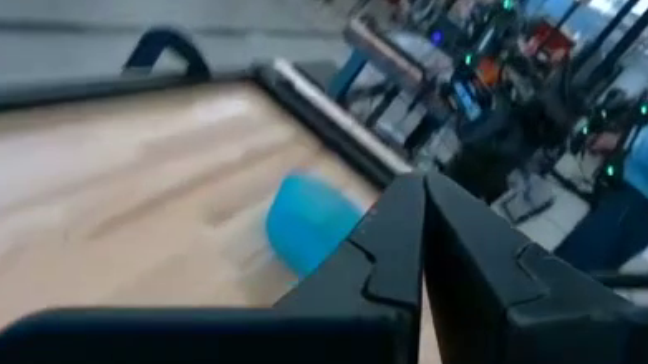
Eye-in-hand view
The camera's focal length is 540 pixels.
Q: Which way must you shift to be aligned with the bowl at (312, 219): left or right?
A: left
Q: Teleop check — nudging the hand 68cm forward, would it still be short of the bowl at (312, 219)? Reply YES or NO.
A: NO.
